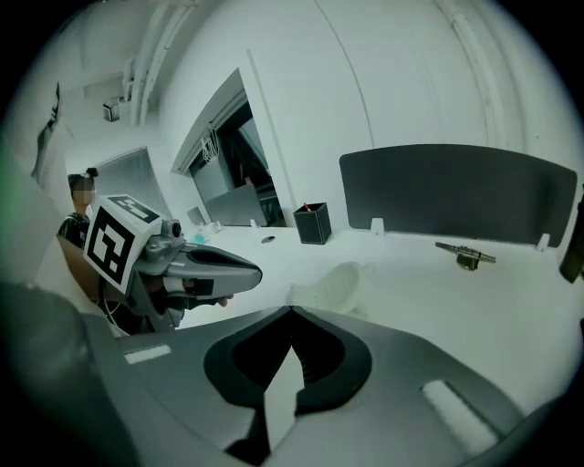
- How far does the spot at pixel (410, 204) lie from the point of view of this shot, in cm? No need to be exact. Tell me briefly.
- Relative to the camera, the spot at pixel (410, 204) sits at a depth of 29cm.
- Compute the depth of the spot at pixel (270, 154) in camera coordinates. [cm] No need to be exact. Tell me briefly.
- The distance from the camera to the spot at pixel (270, 154) is 68cm.
- distance from camera to the spot at pixel (361, 216), in cm? No need to be exact. Tell me briefly.
- From the lens, the spot at pixel (361, 216) is about 40cm away.
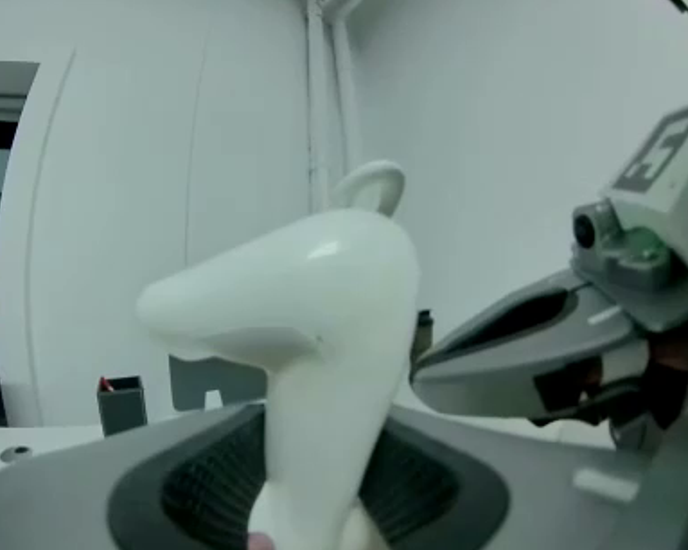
- How far does the spot at pixel (286, 362) lie from the point of view of this shot, in cm? No need to be exact. Tell me briefly.
- Relative to the camera, the spot at pixel (286, 362) sits at a depth of 8cm.
- Compute the depth of the spot at pixel (110, 128) in camera coordinates. [cm] No need to be exact. Tell me briefly.
- The distance from the camera to the spot at pixel (110, 128) is 55cm.
- distance from camera to the spot at pixel (70, 279), in cm? No need to be exact. Tell me briefly.
- From the lens, the spot at pixel (70, 279) is about 49cm away.
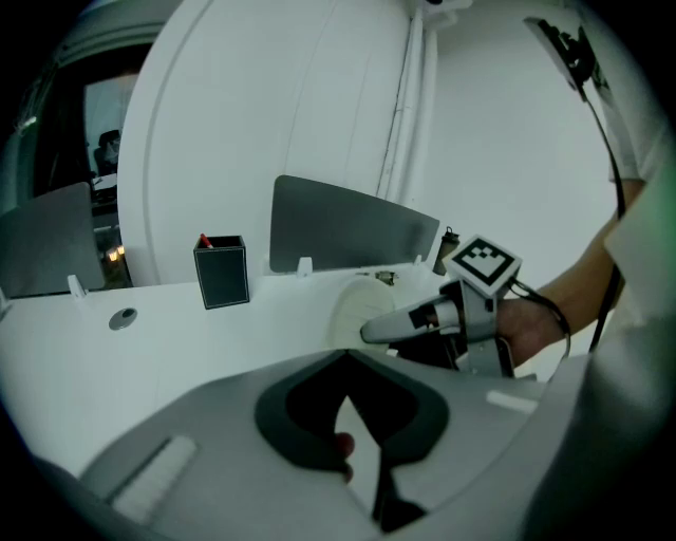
- How far does the spot at pixel (313, 215) lie from the point of view of this shot, in cm? No need to be exact. Tell me briefly.
- Relative to the camera, the spot at pixel (313, 215) sits at a depth of 38cm.
- Compute the depth of the spot at pixel (262, 279) in camera coordinates. [cm] No need to be exact. Tell me briefly.
- The distance from the camera to the spot at pixel (262, 279) is 38cm.
- distance from camera to the spot at pixel (217, 278), in cm? No need to be exact. Tell me briefly.
- From the lens, the spot at pixel (217, 278) is about 24cm away.
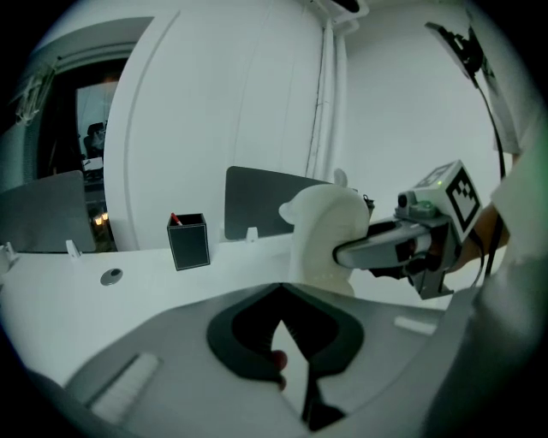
- How far does the spot at pixel (315, 142) lie from the point of view of this shot, in cm? No need to be exact. Tell me briefly.
- Relative to the camera, the spot at pixel (315, 142) sits at a depth of 73cm.
- Compute the depth of the spot at pixel (372, 177) in camera coordinates. [cm] No need to be exact. Tell me briefly.
- The distance from the camera to the spot at pixel (372, 177) is 73cm.
- distance from camera to the spot at pixel (327, 277), in cm? No need to be exact. Tell me briefly.
- From the lens, the spot at pixel (327, 277) is about 13cm away.
